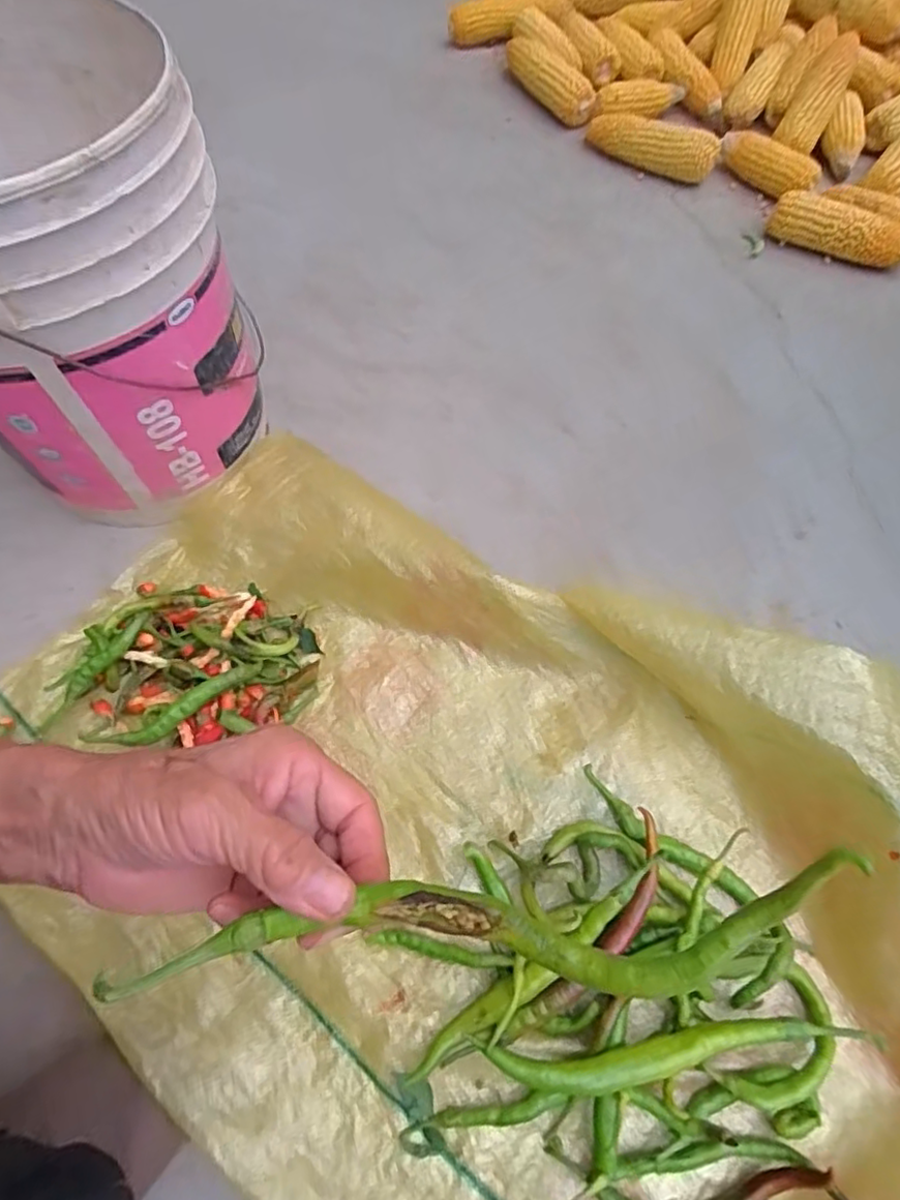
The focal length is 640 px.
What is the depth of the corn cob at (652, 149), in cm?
92.4
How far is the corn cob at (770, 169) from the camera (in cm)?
91.0
